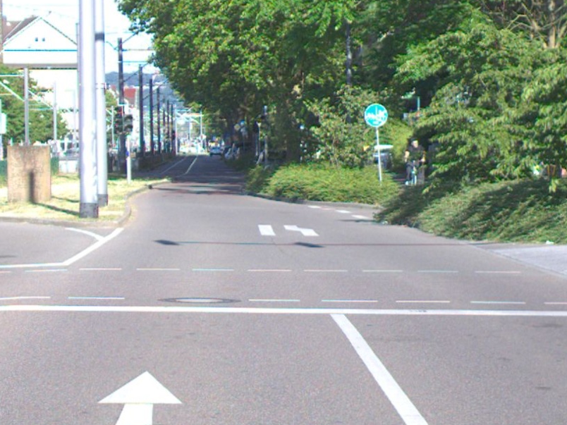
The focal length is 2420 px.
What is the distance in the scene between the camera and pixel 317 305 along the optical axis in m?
22.1

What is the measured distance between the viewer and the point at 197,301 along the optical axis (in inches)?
882

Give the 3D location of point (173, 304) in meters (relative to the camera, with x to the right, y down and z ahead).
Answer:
(-1.00, 0.83, 21.91)

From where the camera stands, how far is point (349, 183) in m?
64.7

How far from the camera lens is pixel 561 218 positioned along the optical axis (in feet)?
124

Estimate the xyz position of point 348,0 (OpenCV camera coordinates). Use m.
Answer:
(1.85, -6.00, 68.72)

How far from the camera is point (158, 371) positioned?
52.4ft

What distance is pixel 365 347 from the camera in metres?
17.9

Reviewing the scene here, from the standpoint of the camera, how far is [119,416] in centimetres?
1351

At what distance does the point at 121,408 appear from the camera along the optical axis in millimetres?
13975

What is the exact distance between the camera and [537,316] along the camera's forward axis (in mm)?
21101
